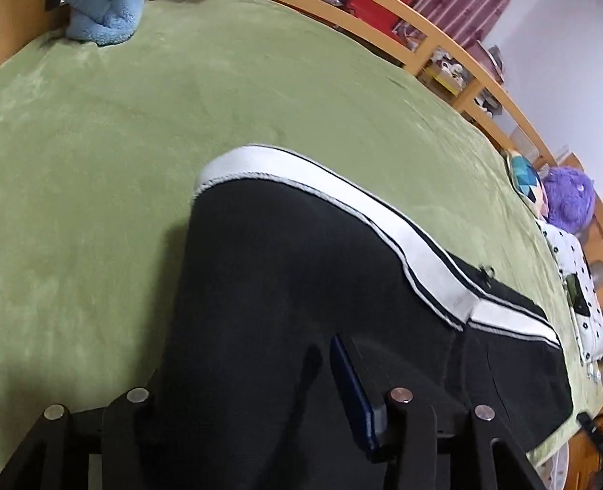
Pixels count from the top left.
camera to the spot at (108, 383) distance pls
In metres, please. 0.127 metres
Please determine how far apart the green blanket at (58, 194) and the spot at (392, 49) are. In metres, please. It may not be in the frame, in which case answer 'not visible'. 1.114 metres
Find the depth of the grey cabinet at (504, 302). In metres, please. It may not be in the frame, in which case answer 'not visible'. not visible
